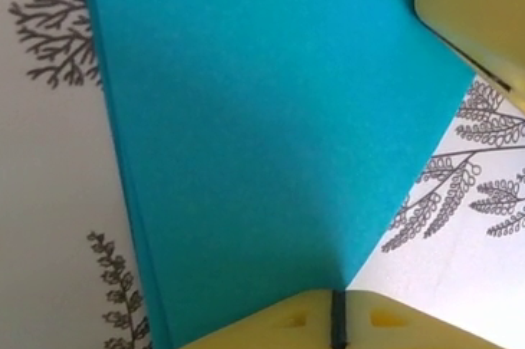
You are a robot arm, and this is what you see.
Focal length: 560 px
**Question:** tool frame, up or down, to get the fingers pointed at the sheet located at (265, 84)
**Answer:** up

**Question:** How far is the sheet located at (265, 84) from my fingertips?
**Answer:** roughly 4.1 cm

